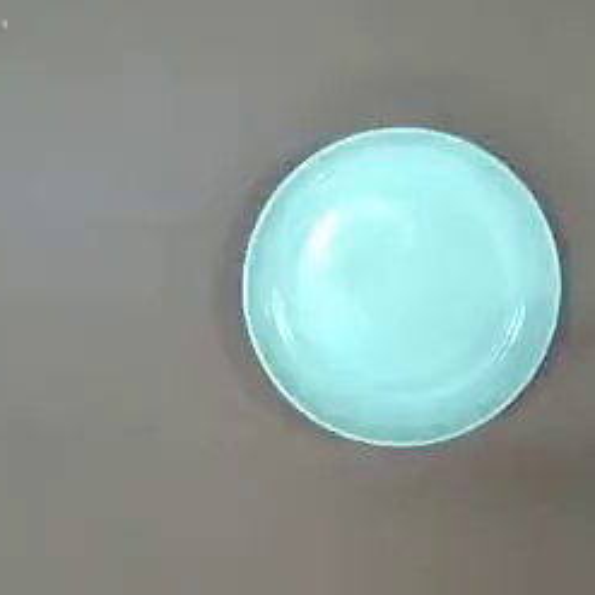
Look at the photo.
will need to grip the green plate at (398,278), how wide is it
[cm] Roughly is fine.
20
